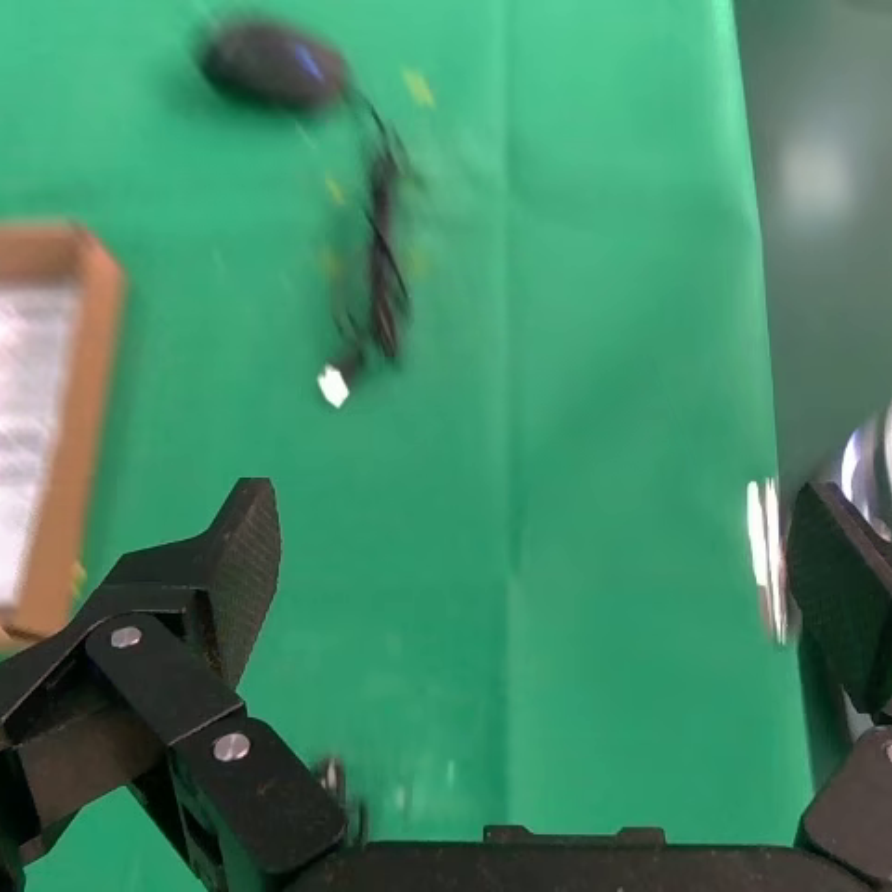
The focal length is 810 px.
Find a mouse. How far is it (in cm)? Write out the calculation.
Position in the image: (274, 60)
Endpoints: (201, 44), (350, 85)
Size in the image = sqrt((350 - 201)**2 + (85 - 44)**2) = 155 px
Actual size ~ 10.1 cm
Distance from the camera = focal length * actual size / size in the image = 810 * 10.1 / 155 = 52.8 cm
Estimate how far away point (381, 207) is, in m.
0.50
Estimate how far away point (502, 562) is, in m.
0.42
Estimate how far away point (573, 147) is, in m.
0.51
